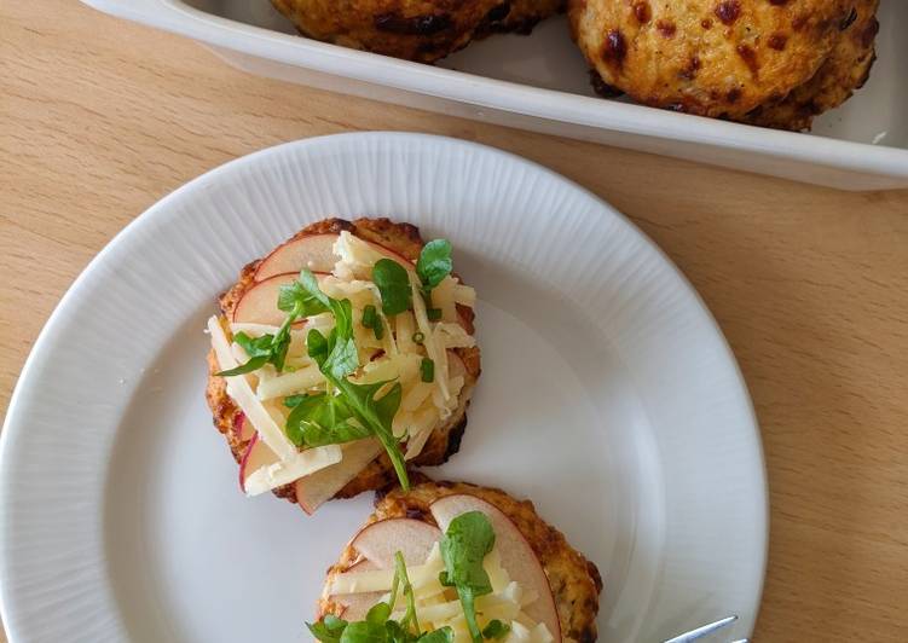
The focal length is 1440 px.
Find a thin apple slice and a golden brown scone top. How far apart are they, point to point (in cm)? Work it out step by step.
Thin apple slice: at (509, 554), depth ~ 46.7 cm
Golden brown scone top: at (536, 529), depth ~ 48.0 cm
Gap in the image plane ~ 1.1 cm
Depth gap = 48.0 - 46.7 = 1.3 cm
Straight-line distance = sqrt(gap in the image plane**2 + depth gap**2) = sqrt(1.1**2 + 1.3**2) = 1.7 cm
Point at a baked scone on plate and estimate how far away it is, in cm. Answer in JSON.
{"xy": [343, 361], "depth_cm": 44.9}
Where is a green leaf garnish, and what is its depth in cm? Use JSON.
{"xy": [350, 392], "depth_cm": 44.8}
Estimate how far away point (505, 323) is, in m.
0.52
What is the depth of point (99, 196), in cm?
51.8
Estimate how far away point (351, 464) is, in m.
0.48
